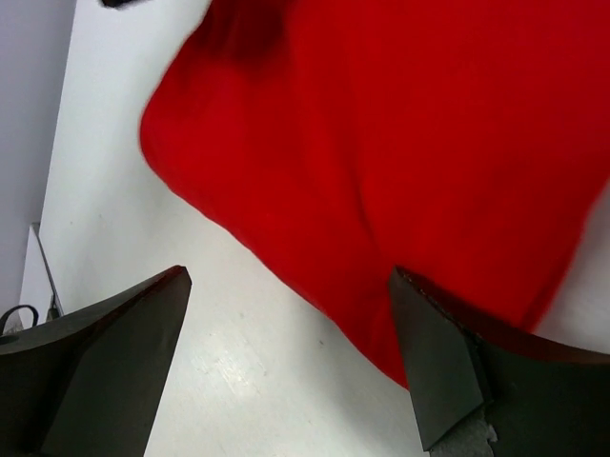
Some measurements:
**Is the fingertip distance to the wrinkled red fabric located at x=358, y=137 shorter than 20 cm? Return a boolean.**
True

